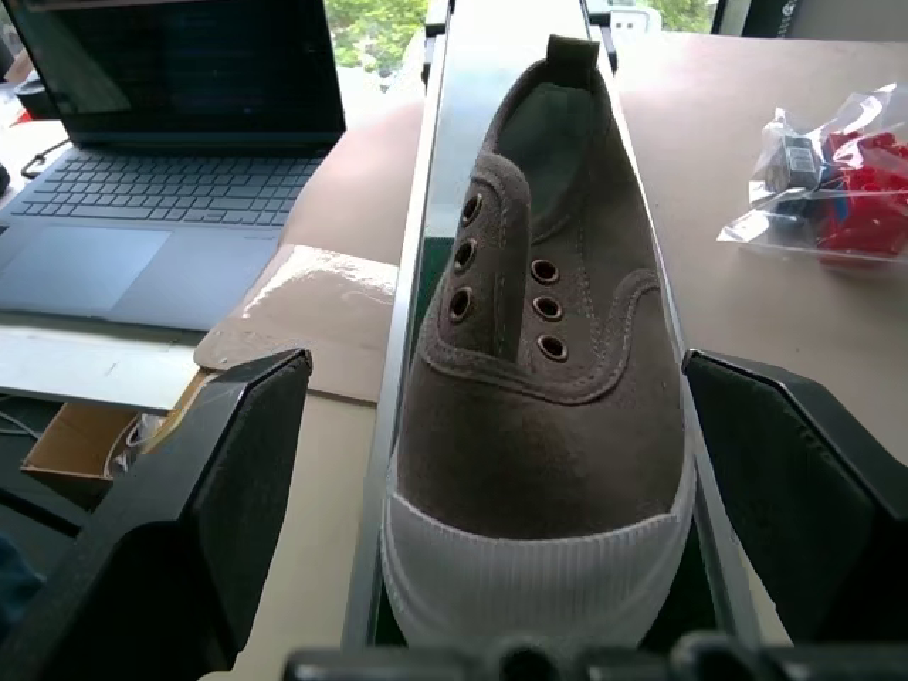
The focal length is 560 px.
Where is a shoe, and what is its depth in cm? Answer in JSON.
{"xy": [544, 481], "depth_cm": 9.9}
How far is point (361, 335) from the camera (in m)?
0.26
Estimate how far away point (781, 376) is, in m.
0.08
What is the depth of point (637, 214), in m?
0.15
